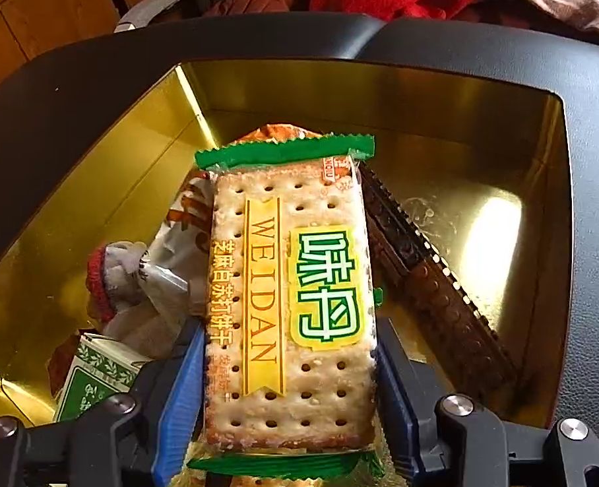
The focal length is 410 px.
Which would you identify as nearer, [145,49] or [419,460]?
[419,460]

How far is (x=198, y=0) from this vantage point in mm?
1198

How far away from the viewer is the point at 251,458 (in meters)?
0.100

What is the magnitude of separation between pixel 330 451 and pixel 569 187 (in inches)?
5.35

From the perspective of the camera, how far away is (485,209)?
209 millimetres

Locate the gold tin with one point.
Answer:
[544,231]

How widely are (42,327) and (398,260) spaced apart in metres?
0.221

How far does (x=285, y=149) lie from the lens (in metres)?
0.133

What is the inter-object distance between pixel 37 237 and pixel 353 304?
0.678 ft

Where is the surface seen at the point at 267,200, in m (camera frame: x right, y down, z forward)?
(-0.010, -0.014, 0.128)

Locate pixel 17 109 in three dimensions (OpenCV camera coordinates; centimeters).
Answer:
(-47.1, -21.8, 53.1)

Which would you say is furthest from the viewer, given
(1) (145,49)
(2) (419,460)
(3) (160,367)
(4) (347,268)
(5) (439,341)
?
(1) (145,49)

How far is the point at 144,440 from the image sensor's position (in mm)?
70

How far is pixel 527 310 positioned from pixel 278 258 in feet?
0.424

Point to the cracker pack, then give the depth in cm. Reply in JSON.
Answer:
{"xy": [289, 290], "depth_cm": 11.3}

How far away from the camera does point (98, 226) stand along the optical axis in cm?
25.9

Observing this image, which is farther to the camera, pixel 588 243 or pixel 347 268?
pixel 588 243

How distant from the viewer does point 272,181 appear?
131 millimetres

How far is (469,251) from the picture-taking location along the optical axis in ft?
0.645
